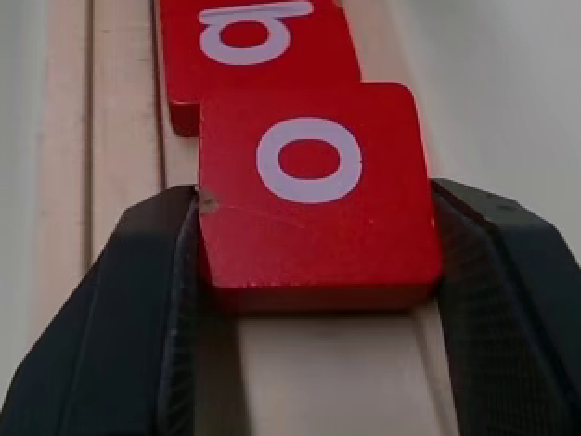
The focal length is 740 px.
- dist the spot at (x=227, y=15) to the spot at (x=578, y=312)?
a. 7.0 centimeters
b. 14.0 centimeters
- a
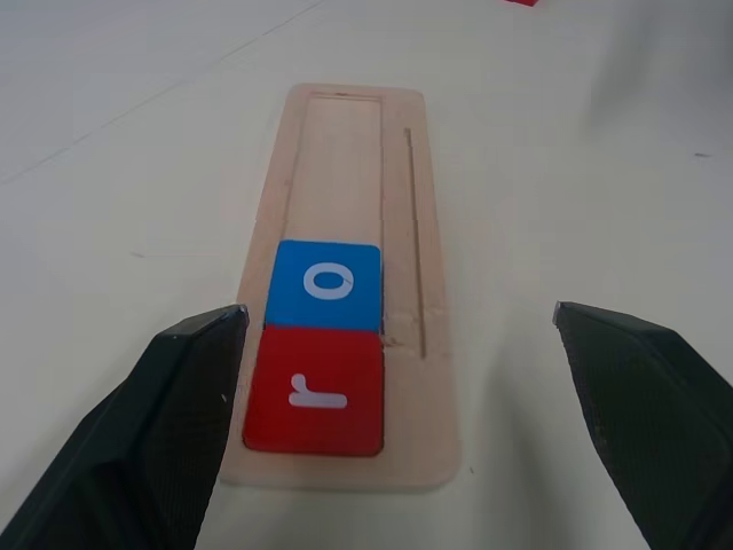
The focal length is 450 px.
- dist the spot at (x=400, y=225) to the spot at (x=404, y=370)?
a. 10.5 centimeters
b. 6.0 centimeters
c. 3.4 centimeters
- b
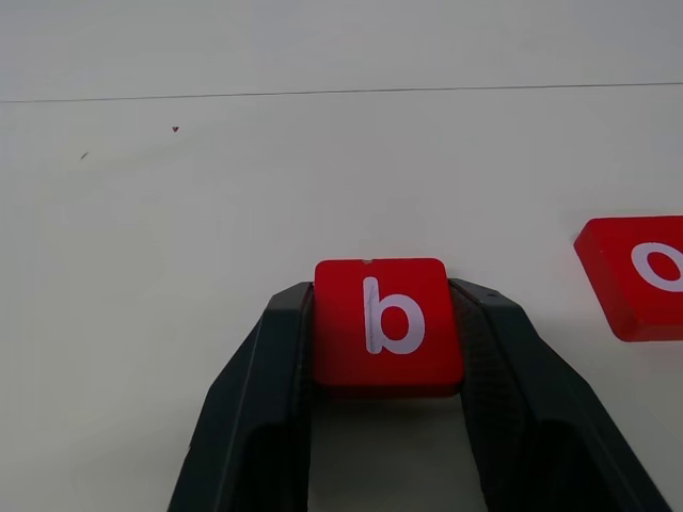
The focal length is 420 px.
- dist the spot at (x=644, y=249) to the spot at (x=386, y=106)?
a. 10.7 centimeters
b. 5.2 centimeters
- a
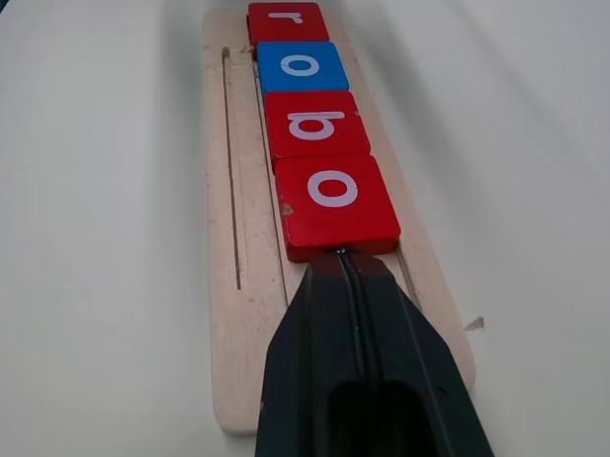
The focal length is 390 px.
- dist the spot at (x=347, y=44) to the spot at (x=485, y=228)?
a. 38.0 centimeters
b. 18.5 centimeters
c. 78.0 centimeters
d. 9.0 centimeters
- d
